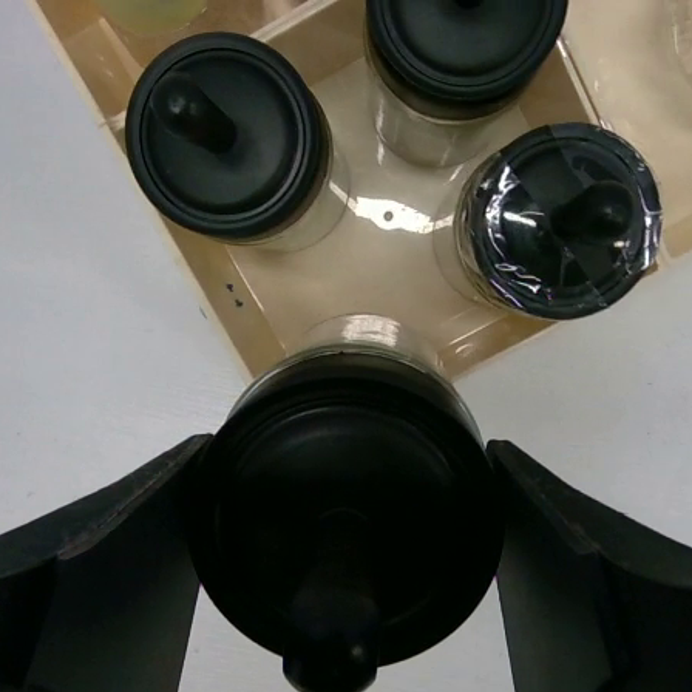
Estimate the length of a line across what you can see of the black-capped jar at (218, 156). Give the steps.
Real size ≈ 6.0 cm
Edges: (145, 193), (318, 107)
Size in the image = √((318 − 145)² + (193 − 107)²) = 193 px
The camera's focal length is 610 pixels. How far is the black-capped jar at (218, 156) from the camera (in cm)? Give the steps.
Depth = focal length × real size ÷ size in the image = 610 × 6.0 ÷ 193 = 19.0 cm
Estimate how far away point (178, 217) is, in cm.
18.8
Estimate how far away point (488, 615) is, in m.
0.332
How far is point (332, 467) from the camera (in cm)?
11.2
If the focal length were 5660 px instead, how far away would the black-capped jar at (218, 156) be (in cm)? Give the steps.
Depth = focal length × real size ÷ size in the image = 5660 × 6.0 ÷ 193 = 176.0 cm
